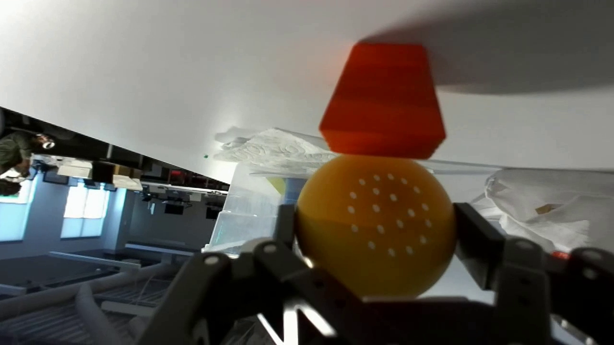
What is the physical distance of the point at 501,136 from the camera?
218mm

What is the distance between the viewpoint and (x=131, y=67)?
0.535 ft

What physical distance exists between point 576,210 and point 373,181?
243 mm

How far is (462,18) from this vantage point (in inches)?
3.95

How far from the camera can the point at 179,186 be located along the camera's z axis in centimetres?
632.4

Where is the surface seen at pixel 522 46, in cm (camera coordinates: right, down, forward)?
(6.8, -4.1, 11.3)

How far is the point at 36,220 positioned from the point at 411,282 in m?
6.98

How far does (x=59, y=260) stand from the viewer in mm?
5650

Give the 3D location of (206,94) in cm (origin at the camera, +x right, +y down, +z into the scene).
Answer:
(-5.6, -4.4, 19.2)

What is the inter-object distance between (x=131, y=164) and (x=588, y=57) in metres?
4.41

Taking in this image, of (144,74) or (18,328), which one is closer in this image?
(144,74)

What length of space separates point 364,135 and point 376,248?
4.4cm

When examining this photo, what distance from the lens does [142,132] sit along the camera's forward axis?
329 millimetres

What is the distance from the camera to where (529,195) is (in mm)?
290

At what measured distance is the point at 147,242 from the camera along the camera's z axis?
262.44 inches

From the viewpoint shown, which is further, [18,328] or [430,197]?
[18,328]

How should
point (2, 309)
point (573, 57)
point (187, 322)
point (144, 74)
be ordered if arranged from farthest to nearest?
point (2, 309) > point (144, 74) > point (573, 57) > point (187, 322)

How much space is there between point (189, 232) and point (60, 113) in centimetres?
704.9

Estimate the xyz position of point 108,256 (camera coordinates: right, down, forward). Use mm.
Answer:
(-3620, 1482, 6349)

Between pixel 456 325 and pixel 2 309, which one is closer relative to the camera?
pixel 456 325

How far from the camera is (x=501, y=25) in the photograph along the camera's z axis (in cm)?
10.2

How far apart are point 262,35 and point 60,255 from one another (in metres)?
6.94

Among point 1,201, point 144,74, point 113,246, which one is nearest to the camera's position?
point 144,74
